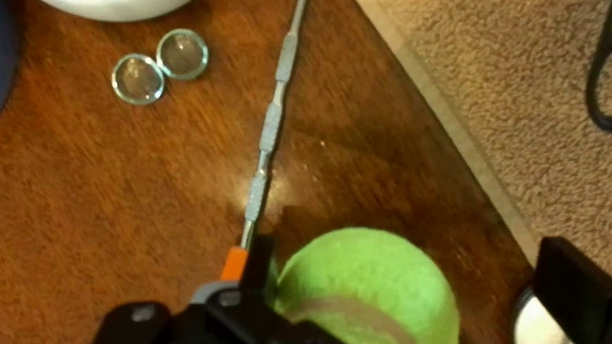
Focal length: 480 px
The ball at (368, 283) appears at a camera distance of 5.6 inches.
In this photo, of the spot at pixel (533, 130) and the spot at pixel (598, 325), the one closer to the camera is the spot at pixel (598, 325).
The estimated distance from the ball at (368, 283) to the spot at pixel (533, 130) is 3.7 inches.
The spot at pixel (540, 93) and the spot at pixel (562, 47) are 0.7 inches apart.
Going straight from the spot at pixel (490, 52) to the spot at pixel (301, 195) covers 3.5 inches.
